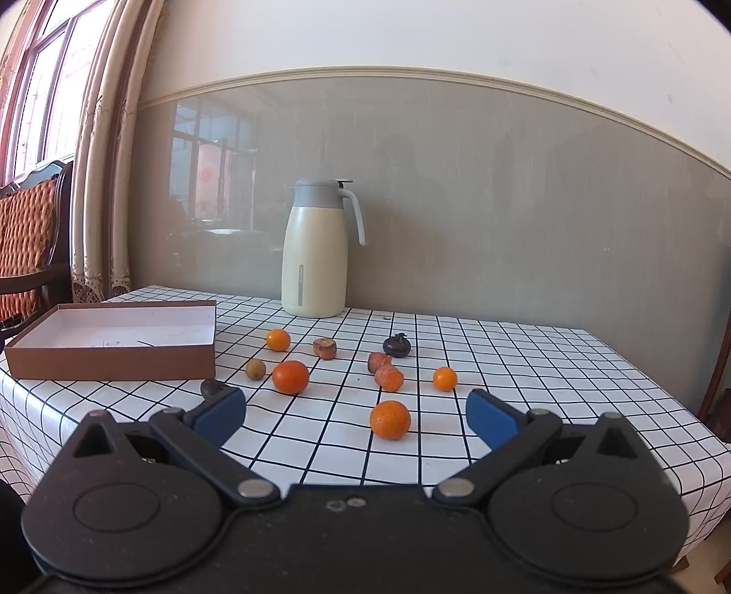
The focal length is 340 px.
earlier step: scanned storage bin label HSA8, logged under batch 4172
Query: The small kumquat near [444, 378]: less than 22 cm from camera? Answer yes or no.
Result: No
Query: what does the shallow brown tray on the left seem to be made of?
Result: cardboard, by the look of it
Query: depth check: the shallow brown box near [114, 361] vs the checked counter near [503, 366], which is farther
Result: The checked counter
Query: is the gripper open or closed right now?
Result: it's open
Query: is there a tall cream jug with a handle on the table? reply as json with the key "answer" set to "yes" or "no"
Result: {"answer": "yes"}
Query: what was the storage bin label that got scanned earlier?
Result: HSA8
